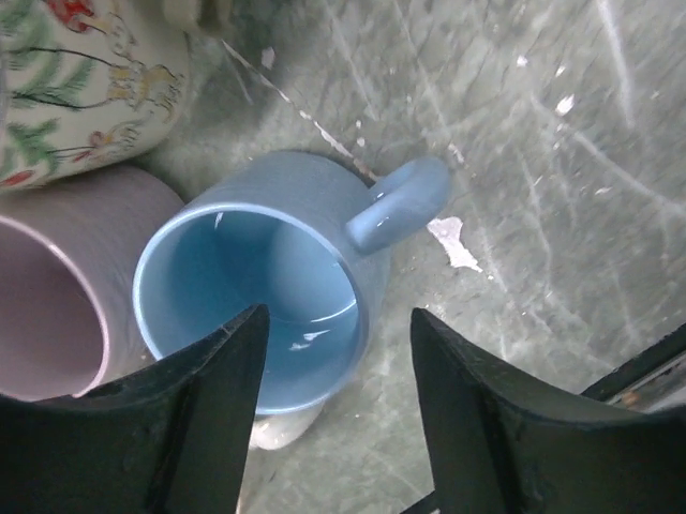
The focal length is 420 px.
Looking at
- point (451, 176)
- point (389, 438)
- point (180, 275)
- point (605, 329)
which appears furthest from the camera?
point (389, 438)

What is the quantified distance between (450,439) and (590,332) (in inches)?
6.85

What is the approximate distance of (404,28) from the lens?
190 millimetres

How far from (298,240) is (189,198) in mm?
65

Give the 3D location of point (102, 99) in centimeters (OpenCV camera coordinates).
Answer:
(-8.6, -5.8, 15.0)

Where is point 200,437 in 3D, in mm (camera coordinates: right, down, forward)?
(-30, 38, 90)

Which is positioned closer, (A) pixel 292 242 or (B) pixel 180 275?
(B) pixel 180 275

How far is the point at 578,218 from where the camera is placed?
211 millimetres

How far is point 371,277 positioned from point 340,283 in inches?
3.27

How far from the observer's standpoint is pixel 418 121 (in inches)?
8.03

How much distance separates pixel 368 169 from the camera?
0.216m

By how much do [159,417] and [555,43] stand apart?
21.0cm

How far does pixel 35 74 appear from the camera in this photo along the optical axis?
120mm

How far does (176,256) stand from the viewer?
175mm

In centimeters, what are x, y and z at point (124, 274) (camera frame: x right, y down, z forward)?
(-9.1, 0.6, 17.6)

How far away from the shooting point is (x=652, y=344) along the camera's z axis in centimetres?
23.1

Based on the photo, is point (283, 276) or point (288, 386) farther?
point (283, 276)

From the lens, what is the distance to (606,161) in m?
0.200

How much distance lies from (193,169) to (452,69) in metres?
0.142

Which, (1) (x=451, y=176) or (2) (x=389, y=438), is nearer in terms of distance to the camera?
(1) (x=451, y=176)

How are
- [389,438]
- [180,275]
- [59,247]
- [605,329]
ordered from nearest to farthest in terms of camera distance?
[59,247]
[180,275]
[605,329]
[389,438]

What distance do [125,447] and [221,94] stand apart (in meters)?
0.189

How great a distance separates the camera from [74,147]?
0.494ft
